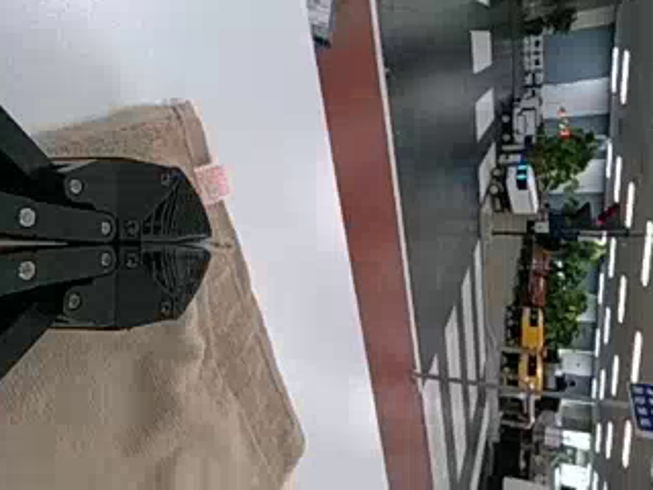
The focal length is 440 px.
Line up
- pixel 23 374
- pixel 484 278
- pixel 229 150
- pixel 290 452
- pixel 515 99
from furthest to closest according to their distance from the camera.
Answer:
1. pixel 515 99
2. pixel 484 278
3. pixel 290 452
4. pixel 229 150
5. pixel 23 374

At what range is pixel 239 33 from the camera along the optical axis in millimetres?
350

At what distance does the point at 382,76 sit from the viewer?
114.08 inches

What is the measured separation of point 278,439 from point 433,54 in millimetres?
4335

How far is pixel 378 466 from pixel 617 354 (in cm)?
1323.6

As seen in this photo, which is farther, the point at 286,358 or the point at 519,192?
the point at 519,192

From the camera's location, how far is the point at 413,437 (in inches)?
145.28

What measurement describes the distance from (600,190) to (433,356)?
12011 mm

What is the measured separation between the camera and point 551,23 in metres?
12.726

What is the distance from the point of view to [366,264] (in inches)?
106.17

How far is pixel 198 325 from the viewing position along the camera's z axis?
31.0 cm

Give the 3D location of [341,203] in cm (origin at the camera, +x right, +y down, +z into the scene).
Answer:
(8.6, -22.6, 239.1)

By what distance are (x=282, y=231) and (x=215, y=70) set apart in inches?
5.78

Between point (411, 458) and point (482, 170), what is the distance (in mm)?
4751

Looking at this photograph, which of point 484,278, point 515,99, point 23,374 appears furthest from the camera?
point 515,99

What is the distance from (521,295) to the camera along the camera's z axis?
11.373m

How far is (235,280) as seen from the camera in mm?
338

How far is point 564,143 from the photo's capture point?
8583 millimetres

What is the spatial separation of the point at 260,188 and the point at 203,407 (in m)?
0.175

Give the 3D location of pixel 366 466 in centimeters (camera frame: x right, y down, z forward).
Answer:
(5.4, 29.8, 59.0)

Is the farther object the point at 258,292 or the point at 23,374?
the point at 258,292

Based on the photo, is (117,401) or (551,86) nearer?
(117,401)

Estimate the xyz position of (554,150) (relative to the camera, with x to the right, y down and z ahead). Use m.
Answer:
(4.600, -1.922, 8.597)
